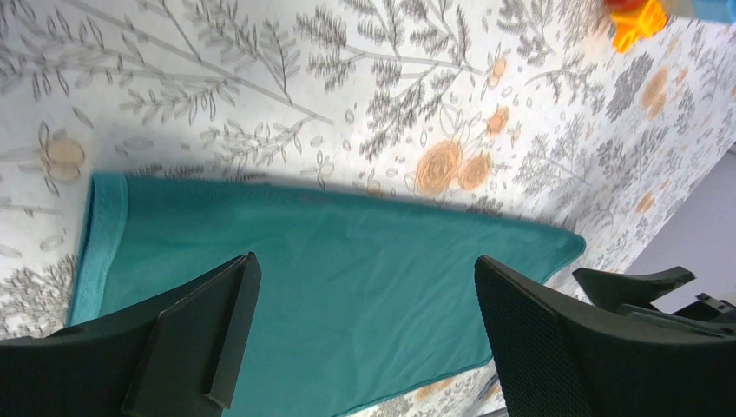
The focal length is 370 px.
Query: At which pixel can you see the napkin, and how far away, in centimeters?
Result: (346, 295), 25.9cm
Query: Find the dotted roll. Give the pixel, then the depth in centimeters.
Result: I can't answer that: there isn't a dotted roll in the photo.
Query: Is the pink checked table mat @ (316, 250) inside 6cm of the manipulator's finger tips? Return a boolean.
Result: There isn't a pink checked table mat in this view.
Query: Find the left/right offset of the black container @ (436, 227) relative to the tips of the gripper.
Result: The camera can't see the black container from here.
